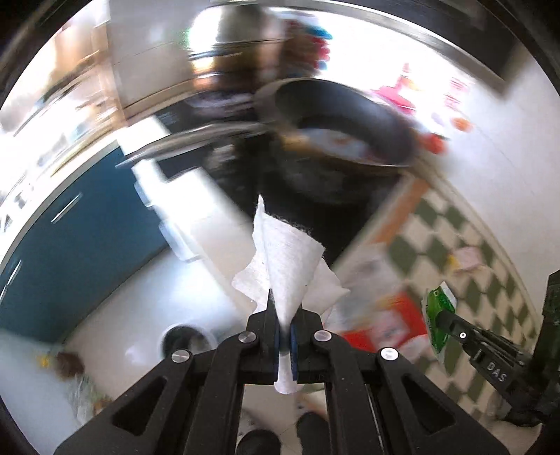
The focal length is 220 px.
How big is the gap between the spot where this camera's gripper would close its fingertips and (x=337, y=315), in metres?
0.212

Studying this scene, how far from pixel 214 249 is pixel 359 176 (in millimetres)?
273

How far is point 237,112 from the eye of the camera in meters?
0.509

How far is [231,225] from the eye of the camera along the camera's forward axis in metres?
0.369

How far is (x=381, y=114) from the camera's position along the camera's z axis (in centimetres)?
40.2

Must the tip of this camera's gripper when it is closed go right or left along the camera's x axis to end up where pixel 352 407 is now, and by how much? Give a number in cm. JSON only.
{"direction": "right", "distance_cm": 2.0}

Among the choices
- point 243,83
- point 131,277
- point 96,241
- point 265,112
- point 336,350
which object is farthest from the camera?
point 131,277

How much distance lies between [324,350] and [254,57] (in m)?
0.595

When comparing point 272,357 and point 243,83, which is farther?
point 243,83

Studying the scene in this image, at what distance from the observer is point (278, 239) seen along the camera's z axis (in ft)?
0.409

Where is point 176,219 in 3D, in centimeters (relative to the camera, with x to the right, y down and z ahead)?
(-19.1, -3.2, 36.7)

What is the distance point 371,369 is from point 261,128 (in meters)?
0.318

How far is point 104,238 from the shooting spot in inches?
27.25

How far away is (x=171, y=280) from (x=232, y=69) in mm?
1002

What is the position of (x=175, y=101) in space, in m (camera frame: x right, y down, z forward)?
(-0.359, -0.467, 0.568)

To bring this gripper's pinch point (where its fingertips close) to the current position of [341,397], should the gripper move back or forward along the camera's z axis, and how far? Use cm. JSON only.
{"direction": "back", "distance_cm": 8.5}

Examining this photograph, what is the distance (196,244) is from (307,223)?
0.649ft

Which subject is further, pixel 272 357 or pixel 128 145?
pixel 128 145

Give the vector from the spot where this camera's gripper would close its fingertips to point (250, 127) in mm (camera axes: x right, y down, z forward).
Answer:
(-43, -197, 155)

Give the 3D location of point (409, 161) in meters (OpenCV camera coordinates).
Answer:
(0.224, -0.130, 0.305)

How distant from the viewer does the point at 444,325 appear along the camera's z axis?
16.7cm

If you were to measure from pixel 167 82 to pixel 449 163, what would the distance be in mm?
932

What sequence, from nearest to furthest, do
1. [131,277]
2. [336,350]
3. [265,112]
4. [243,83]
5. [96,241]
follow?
[336,350] < [265,112] < [243,83] < [96,241] < [131,277]

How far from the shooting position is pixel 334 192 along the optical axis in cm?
38.7

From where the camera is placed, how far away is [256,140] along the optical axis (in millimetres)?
480

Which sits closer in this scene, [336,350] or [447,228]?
[336,350]

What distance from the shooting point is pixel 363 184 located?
387 mm
